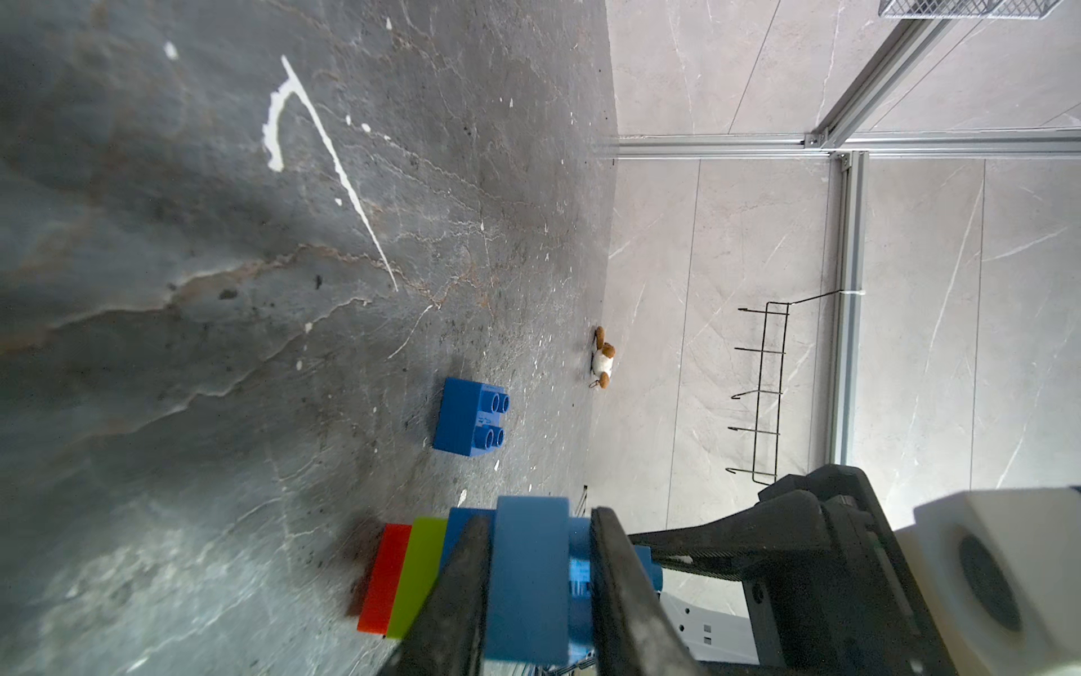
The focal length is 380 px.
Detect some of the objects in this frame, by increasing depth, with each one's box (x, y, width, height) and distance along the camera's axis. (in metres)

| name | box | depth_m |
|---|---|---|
| red toy block | [358, 524, 54, 111] | 0.131 |
| brown and white toy | [590, 326, 25, 63] | 0.698 |
| black wire hook rack | [725, 290, 120, 196] | 0.764 |

